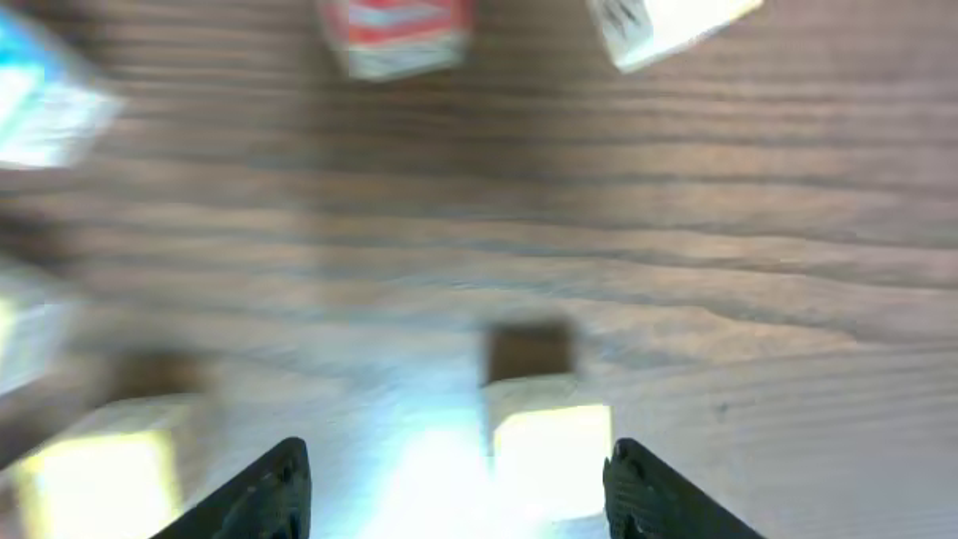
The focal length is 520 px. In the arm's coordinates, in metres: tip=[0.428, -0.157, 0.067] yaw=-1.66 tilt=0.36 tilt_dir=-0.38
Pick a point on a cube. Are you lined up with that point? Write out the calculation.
Cube: at (551, 425)
Spot straight below the gripper: (426, 364)
Error right in the image: about 0.033 m
Error up in the image: about -0.009 m
Image right, in the arm's axes = (cos(yaw), sin(yaw)) = (cos(-1.66), sin(-1.66)) = (-0.089, -0.996)
Image up, in the arm's axes = (-sin(yaw), cos(yaw)) = (0.996, -0.089)
Move = error right * image right + error up * image up = 0.033 * (-0.089, -0.996) + (-0.009) * (0.996, -0.089) = (-0.012, -0.032) m
Goal = tip + move = (0.428, -0.157) + (-0.012, -0.032) = (0.416, -0.189) m
Length of the move = sqrt((-0.012)^2 + (-0.032)^2) = 0.034 m
Lined up (within 0.02 m)? 0.034 >= 0.02, so no
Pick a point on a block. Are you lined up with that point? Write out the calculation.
Block: at (8, 303)
Spot straight below the gripper: (426, 364)
Error right in the image: about -0.109 m
Error up in the image: about 0.023 m
Image right, in the arm's axes = (cos(yaw), sin(yaw)) = (cos(-1.66), sin(-1.66)) = (-0.089, -0.996)
Image up, in the arm's axes = (-sin(yaw), cos(yaw)) = (0.996, -0.089)
Move = error right * image right + error up * image up = -0.109 * (-0.089, -0.996) + 0.023 * (0.996, -0.089) = (0.033, 0.107) m
Goal = tip + move = (0.428, -0.157) + (0.033, 0.107) = (0.461, -0.050) m
Length of the move = sqrt(0.033^2 + 0.107^2) = 0.112 m
Lined up (within 0.02 m)? 0.112 >= 0.02, so no
